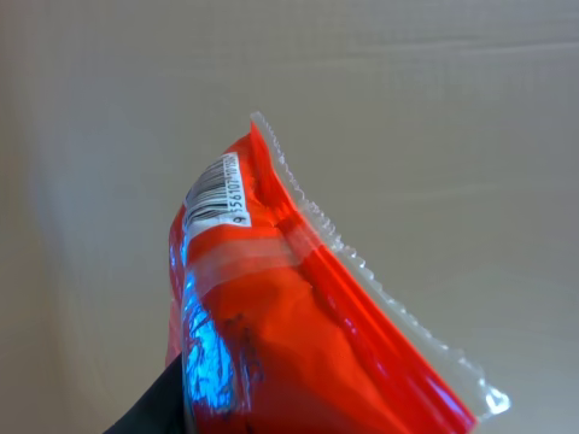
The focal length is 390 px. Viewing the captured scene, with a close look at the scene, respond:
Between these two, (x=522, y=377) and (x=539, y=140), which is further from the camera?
(x=522, y=377)

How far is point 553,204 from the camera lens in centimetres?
30.1

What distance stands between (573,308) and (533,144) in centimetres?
13.9

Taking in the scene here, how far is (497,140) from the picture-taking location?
0.929 ft

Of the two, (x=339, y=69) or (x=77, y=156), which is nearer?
(x=77, y=156)

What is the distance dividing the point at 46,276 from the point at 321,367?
0.238 meters

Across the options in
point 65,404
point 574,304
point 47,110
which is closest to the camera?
point 47,110

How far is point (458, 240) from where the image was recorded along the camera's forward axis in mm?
292

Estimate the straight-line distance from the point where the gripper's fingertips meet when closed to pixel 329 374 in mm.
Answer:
36

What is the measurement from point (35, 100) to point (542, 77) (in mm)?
330

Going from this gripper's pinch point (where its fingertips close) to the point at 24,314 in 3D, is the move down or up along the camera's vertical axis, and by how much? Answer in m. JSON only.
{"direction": "down", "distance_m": 0.028}

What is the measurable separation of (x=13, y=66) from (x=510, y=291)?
14.56 inches

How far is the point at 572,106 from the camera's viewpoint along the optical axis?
287 mm

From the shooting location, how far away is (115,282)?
0.247 meters

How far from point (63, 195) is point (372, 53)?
21.4 centimetres

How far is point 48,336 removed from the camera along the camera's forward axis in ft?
0.806

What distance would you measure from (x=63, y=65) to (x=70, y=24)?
0.023 metres

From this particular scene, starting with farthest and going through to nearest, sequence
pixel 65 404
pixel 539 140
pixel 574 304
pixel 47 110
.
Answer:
1. pixel 574 304
2. pixel 539 140
3. pixel 65 404
4. pixel 47 110

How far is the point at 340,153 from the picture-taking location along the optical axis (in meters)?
0.262

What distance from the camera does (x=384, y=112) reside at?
0.862 ft

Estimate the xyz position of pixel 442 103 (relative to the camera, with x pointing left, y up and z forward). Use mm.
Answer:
(-102, 77, 269)

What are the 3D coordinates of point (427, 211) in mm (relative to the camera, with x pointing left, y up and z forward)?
(-97, 4, 283)

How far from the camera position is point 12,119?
21.9cm

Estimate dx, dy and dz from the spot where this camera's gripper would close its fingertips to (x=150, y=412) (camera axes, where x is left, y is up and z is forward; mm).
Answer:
(16, 4, -35)

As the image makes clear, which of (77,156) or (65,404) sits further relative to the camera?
(65,404)

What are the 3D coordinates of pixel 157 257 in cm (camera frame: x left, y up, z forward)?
(8.6, -2.6, 24.9)

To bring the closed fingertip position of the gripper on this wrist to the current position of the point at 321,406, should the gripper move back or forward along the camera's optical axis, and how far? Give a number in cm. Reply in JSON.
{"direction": "back", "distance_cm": 3.4}
